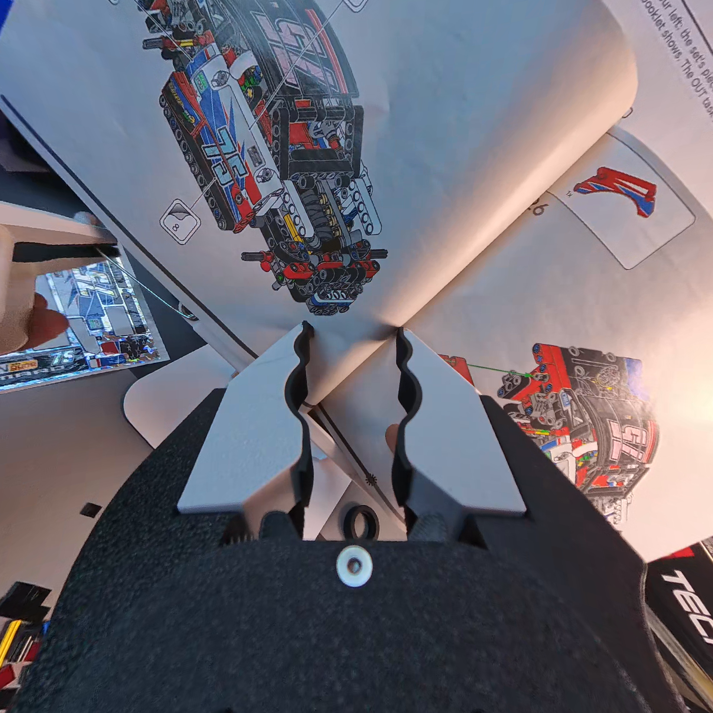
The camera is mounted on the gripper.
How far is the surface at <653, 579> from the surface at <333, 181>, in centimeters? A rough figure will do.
Roughly 36 cm in a straight line.
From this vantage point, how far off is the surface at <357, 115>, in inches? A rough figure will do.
Depth: 5 in.
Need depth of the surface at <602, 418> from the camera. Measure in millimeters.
The depth is 151 mm.
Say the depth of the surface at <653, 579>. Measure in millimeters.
232 mm or so.
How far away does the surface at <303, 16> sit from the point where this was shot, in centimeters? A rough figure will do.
Somewhere near 12 cm.
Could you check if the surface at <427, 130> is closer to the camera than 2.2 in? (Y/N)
N
